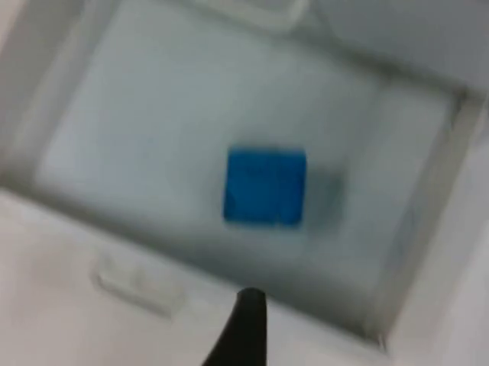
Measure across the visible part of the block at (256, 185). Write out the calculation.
True size ≈ 4.9 cm
Edges: (225, 183), (304, 188)
Apparent size = √((304 - 225)² + (188 - 183)²) = 79 px
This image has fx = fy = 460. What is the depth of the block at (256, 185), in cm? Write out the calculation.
Depth = focal length · true size / apparent size = 460 · 4.9 / 79 = 28.5 cm
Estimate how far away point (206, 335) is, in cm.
32.4
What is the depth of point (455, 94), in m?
0.340
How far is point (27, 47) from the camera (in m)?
0.388
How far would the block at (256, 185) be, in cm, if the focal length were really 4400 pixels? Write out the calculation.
Depth = focal length · true size / apparent size = 4400 · 4.9 / 79 = 272.9 cm
